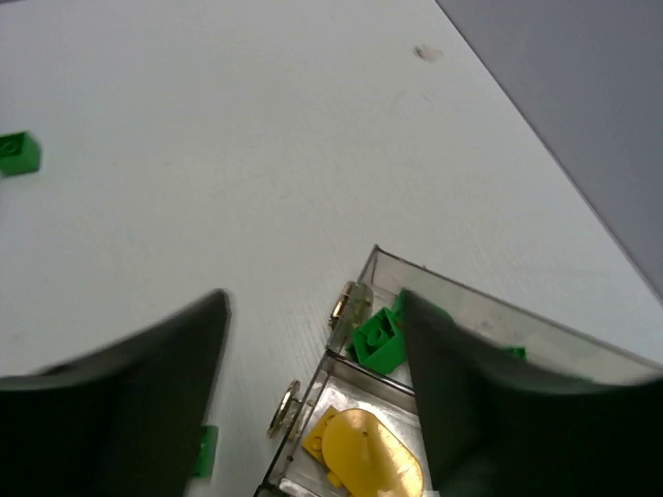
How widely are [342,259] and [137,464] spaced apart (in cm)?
27.3

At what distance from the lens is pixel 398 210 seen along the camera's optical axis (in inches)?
14.35

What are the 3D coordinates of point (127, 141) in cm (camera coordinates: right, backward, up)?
(-20.4, -40.2, 11.3)

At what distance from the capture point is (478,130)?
40.5 centimetres

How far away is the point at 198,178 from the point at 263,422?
22.7 centimetres

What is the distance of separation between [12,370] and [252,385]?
0.184 metres

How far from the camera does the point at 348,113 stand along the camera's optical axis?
16.40 inches

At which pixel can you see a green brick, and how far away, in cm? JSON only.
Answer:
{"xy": [18, 152], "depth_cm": 37.5}

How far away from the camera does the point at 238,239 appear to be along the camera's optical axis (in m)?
0.353

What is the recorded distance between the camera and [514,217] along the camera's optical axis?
36.1 cm

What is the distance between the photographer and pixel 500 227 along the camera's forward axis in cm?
35.6

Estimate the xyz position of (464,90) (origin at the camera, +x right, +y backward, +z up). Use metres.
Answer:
(0.141, -0.430, 0.175)

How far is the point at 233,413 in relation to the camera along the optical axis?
291 millimetres

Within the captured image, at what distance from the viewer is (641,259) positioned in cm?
33.5

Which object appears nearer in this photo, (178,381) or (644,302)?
(178,381)

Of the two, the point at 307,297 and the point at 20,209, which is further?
the point at 20,209

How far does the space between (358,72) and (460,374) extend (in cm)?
42.5

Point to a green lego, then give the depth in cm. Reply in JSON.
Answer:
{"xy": [378, 335], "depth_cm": 27.1}

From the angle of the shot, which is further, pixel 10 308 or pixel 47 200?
pixel 47 200
